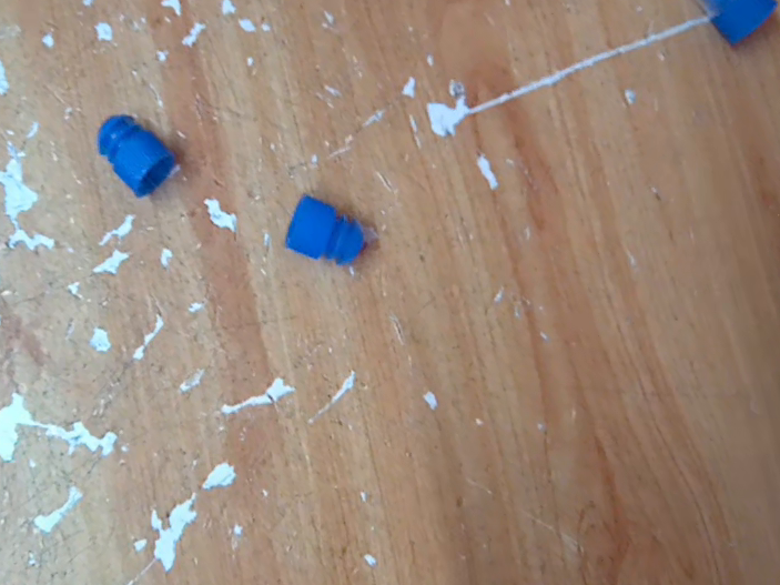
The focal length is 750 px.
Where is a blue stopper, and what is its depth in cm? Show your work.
Pixel: (139, 157)
Edge pixels: (107, 119), (161, 184)
Size in the image = √((161 - 107)² + (184 - 119)²) = 85 px
Physical size ≈ 2.4 cm
Distance = focal length × physical size / size in the image = 750 × 2.4 / 85 = 21.2 cm
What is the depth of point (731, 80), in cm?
24.2
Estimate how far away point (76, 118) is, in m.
0.23
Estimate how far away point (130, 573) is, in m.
0.21
